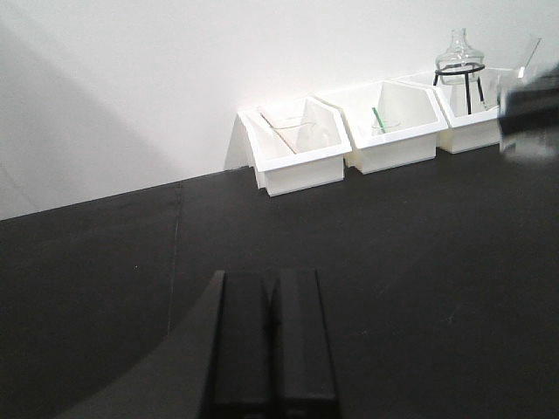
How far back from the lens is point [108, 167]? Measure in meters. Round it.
0.84 m
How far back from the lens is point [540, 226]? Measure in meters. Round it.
0.47 m
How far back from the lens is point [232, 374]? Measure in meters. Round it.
0.08 m
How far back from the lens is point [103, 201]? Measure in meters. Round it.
0.83 m
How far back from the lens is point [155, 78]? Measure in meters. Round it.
0.80 m
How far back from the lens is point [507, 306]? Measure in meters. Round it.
0.36 m
